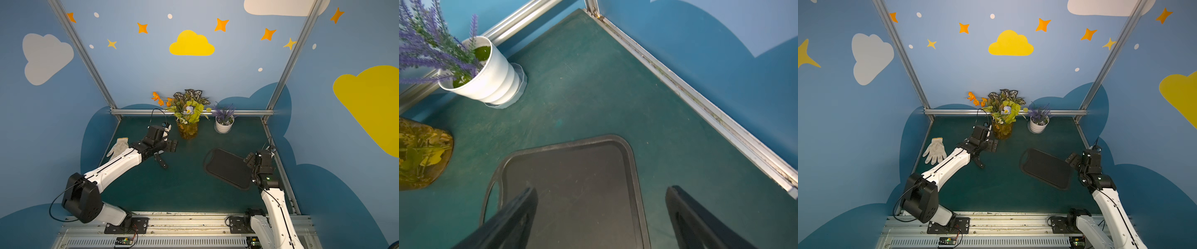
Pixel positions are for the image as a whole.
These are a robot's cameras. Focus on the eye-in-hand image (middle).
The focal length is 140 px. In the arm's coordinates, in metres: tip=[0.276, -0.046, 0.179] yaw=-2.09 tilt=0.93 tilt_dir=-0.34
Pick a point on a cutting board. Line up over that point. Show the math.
Cutting board: pixel (578, 172)
Spot straight below the gripper: (623, 195)
Offset right in the image ≈ -0.088 m
Offset up in the image ≈ 0.037 m
Image right, in the arm's axes = (cos(yaw), sin(yaw)) = (cos(-2.09), sin(-2.09)) = (-0.496, -0.868)
Image up, in the arm's axes = (-sin(yaw), cos(yaw)) = (0.868, -0.496)
Move = offset right × image right + offset up × image up = -0.088 × (-0.496, -0.868) + 0.037 × (0.868, -0.496) = (0.076, 0.058) m
Target = tip + move = (0.276, -0.046) + (0.076, 0.058) = (0.352, 0.012) m
Distance to move = √(0.076² + 0.058²) = 0.096 m
Already lined up (within 0.02 m)? 0.096 ≥ 0.02, so no
